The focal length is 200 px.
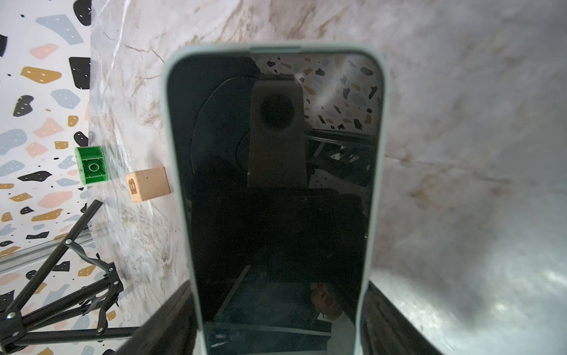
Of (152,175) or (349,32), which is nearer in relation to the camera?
(349,32)

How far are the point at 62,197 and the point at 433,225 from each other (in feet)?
2.377

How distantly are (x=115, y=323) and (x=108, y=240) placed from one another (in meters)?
0.288

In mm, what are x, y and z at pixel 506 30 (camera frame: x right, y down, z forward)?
(70, -43, 64)

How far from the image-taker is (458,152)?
2.99 inches

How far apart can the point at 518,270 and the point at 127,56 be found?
0.341 m

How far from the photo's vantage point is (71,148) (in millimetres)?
408

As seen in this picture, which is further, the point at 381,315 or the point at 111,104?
the point at 111,104

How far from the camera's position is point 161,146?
216mm

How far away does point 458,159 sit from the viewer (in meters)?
0.076

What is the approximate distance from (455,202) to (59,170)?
654mm

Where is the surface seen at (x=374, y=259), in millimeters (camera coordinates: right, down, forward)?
(46, 38, 103)

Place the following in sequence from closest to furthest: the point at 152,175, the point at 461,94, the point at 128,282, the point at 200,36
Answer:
the point at 461,94
the point at 200,36
the point at 152,175
the point at 128,282

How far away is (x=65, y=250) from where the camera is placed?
37.5 centimetres

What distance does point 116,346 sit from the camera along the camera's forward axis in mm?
553

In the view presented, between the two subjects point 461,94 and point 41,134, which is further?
point 41,134

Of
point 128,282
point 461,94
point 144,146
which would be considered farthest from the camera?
point 128,282

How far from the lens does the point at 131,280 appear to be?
403 millimetres

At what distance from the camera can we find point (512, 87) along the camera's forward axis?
0.065 m

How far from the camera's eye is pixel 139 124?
0.239 m

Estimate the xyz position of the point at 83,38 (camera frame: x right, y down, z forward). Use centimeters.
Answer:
(-30.3, -19.6, 29.6)

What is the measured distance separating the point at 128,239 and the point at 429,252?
0.448 metres

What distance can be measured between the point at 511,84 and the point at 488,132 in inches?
0.57
